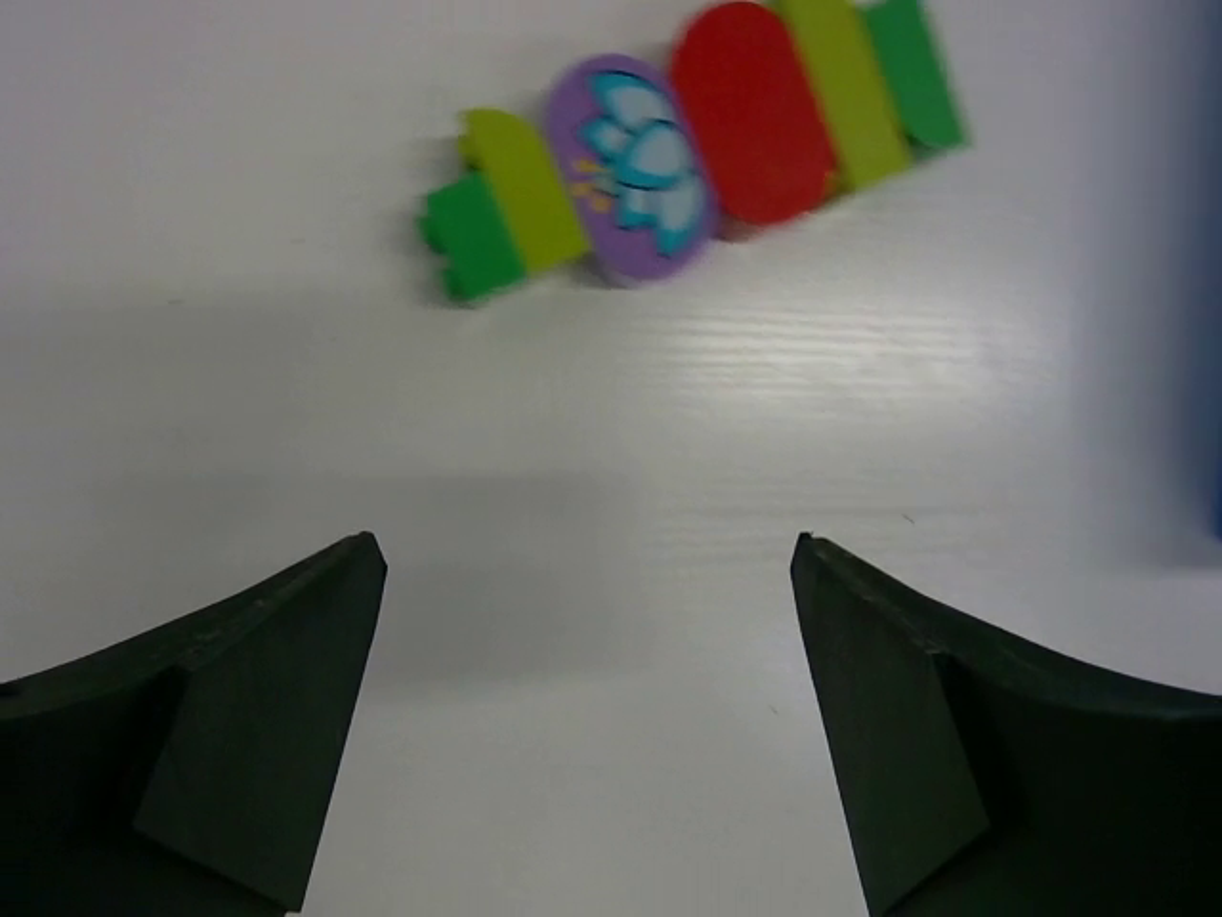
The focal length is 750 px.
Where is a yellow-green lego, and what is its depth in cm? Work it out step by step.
Position in the image: (499, 144)
Opposite edges: (483, 110), (565, 261)
Size in the image = sqrt((565 - 483)^2 + (261 - 110)^2) = 172 px
Physical size: about 4.6 cm
Distance = focal length * physical size / size in the image = 750 * 4.6 / 172 = 20.1 cm
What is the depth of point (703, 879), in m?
0.273
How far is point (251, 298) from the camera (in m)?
0.234
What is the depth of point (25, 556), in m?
0.238
